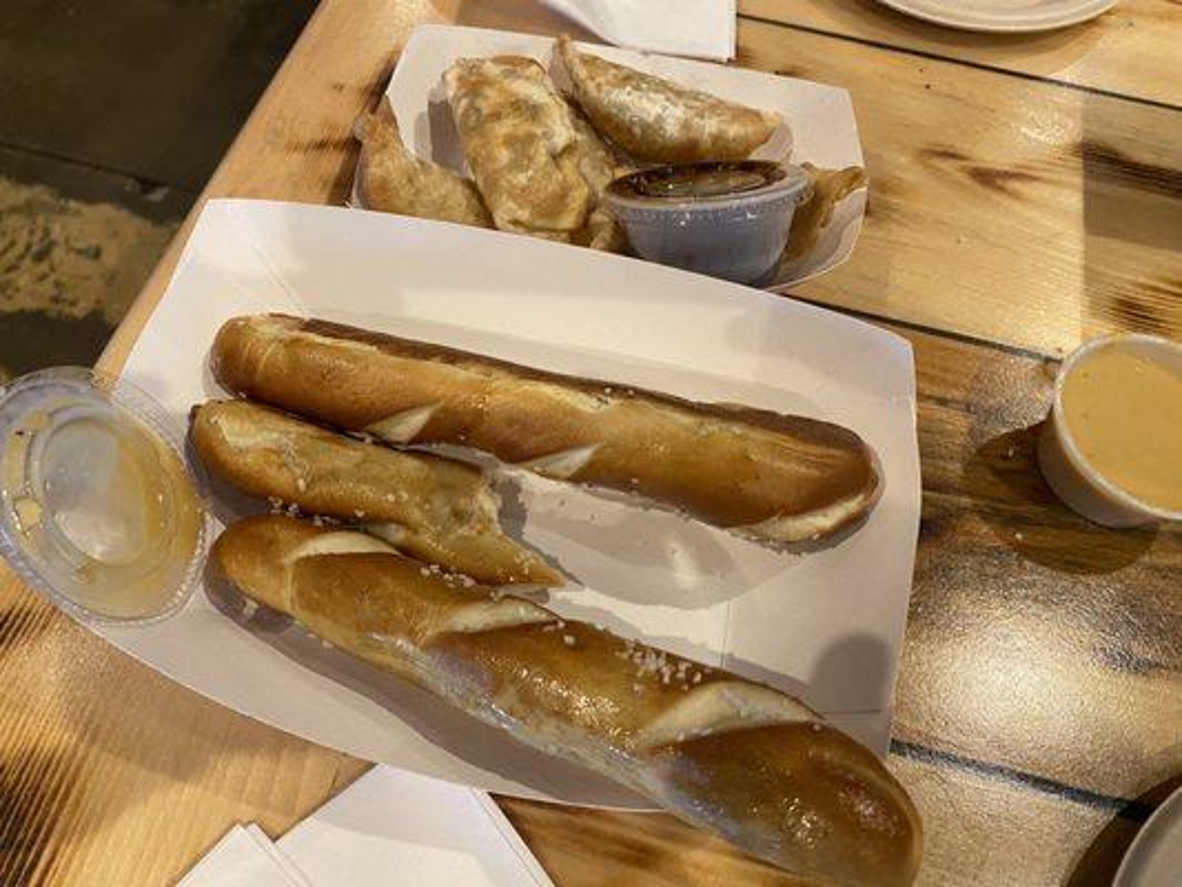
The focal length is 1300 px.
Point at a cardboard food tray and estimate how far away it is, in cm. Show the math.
Position in the image: (573, 526)
Endpoints: (127, 373), (912, 553)
Size in the image = √((912 - 127)² + (553 - 373)²) = 805 px
True size ≈ 26.2 cm
Depth = focal length · true size / size in the image = 1300 · 26.2 / 805 = 42.3 cm
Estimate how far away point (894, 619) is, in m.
0.390
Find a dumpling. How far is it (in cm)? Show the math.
Position in the image: (661, 114)
Endpoints: (571, 83), (759, 145)
Size in the image = √((759 - 571)² + (145 - 83)²) = 198 px
True size ≈ 7.1 cm
Depth = focal length · true size / size in the image = 1300 · 7.1 / 198 = 46.6 cm
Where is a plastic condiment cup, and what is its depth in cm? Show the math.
Position in the image: (710, 216)
Endpoints: (610, 209), (792, 216)
Size in the image = √((792 - 610)² + (216 - 209)²) = 182 px
True size ≈ 5.9 cm
Depth = focal length · true size / size in the image = 1300 · 5.9 / 182 = 42.1 cm
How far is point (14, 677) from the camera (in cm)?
39.5
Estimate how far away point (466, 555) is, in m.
0.399
